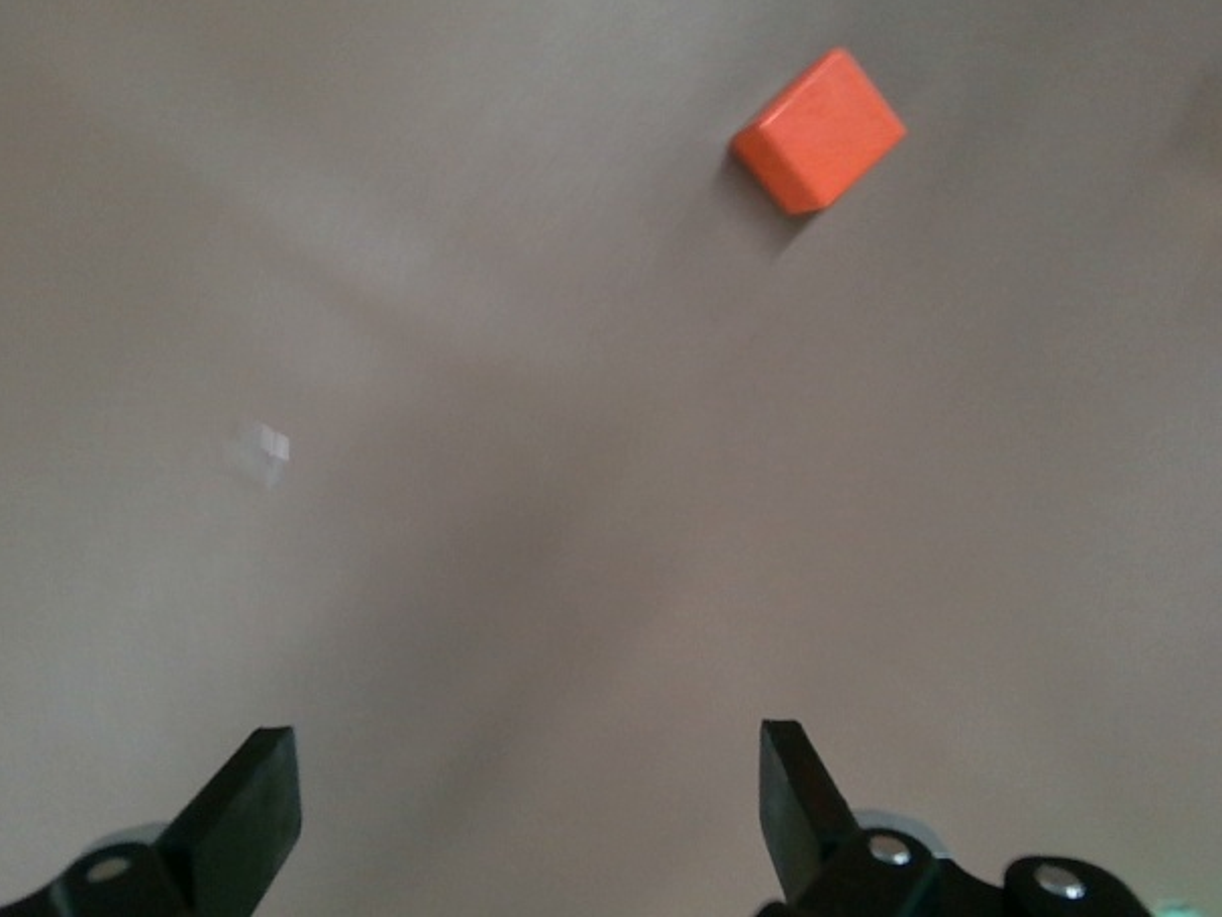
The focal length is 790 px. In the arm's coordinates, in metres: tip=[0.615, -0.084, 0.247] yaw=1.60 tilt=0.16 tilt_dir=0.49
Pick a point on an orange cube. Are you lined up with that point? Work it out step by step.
Orange cube: pixel (829, 124)
Where the gripper would land: (526, 448)
Gap right in the picture ≈ 0.137 m
Gap up in the picture ≈ 0.152 m
Picture right, in the arm's axes = (cos(yaw), sin(yaw)) = (cos(1.60), sin(1.60)) = (-0.029, 1.000)
Picture up, in the arm's axes = (-sin(yaw), cos(yaw)) = (-1.000, -0.029)
Move = gap right × picture right + gap up × picture up = 0.137 × (-0.029, 1.000) + 0.152 × (-1.000, -0.029) = (-0.156, 0.133) m
New position = tip + move = (0.615, -0.084) + (-0.156, 0.133) = (0.459, 0.049) m
Length of the move = √((-0.156)² + 0.133²) = 0.205 m
Lined up (within 0.02 m)? 0.205 ≥ 0.02, so no
